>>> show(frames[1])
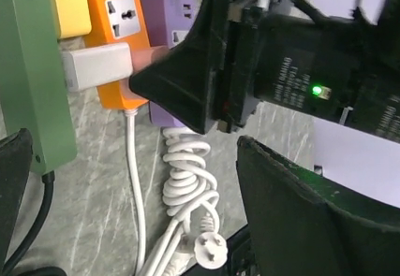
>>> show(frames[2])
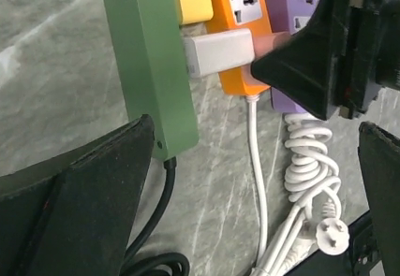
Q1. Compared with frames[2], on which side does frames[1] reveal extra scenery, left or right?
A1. right

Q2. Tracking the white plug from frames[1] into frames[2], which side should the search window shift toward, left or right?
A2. right

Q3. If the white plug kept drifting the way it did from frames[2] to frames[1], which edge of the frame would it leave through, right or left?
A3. left

